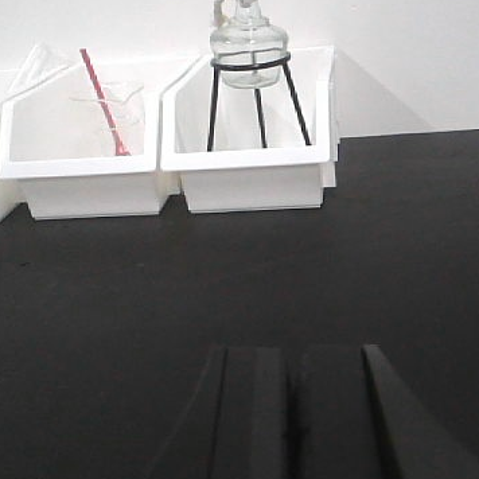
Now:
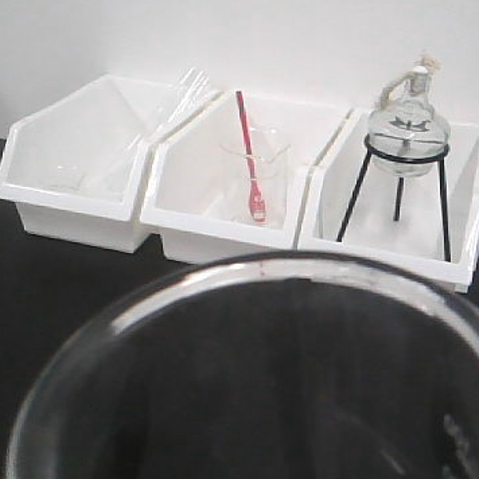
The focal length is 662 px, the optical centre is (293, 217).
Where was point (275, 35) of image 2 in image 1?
out of view
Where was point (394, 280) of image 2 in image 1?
moved
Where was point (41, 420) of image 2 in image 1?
on the gripper
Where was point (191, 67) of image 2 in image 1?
[35, 47]
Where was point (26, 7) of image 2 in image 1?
out of view
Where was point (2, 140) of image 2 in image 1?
out of view
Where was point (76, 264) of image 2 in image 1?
out of view
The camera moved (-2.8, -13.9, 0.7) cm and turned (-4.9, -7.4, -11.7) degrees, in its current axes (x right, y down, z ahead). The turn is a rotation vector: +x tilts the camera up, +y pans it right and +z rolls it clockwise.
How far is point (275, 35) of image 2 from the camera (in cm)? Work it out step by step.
Match in image 1: out of view, so can't triangulate
Depth by eye ~ 75.1 cm
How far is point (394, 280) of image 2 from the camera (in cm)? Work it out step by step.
Match in image 1: it moved, so can't triangulate
Depth by eye ~ 11.3 cm
